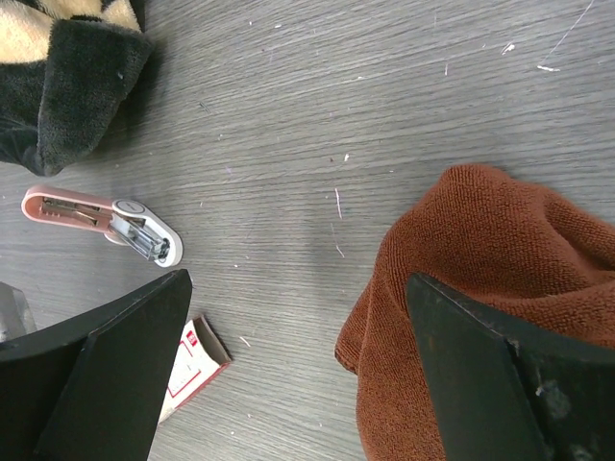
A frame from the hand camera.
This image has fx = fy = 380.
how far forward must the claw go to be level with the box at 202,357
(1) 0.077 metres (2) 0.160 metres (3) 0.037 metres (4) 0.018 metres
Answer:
4
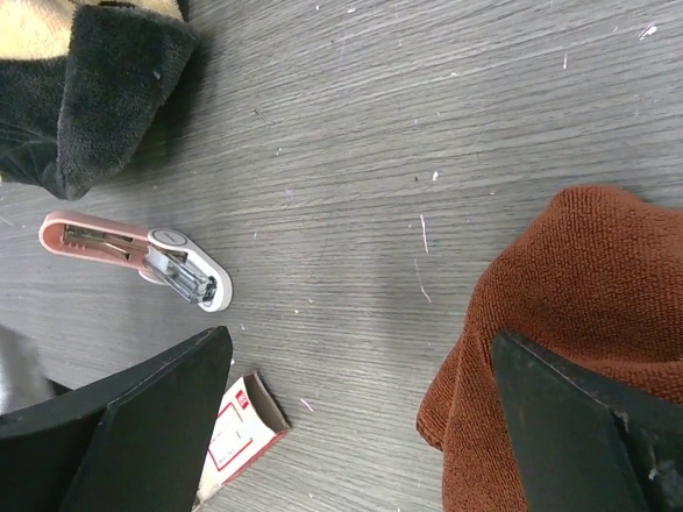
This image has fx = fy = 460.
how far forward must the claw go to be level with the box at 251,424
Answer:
0.021 metres
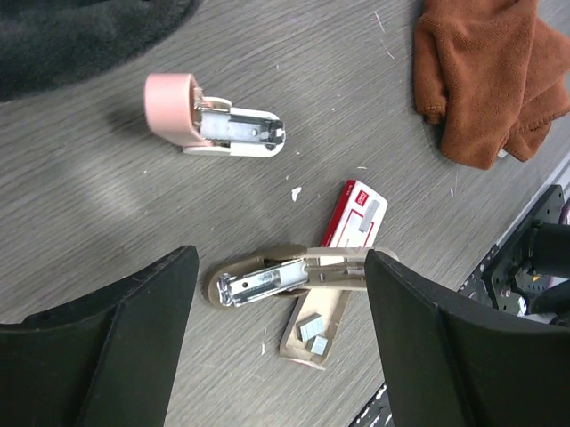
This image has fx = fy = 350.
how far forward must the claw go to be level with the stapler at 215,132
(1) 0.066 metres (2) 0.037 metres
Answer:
1
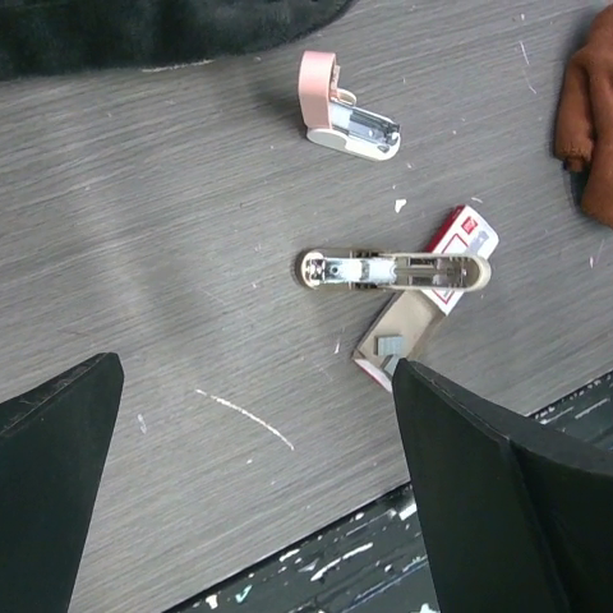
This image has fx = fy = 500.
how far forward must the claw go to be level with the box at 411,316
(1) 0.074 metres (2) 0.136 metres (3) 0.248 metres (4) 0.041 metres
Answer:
2
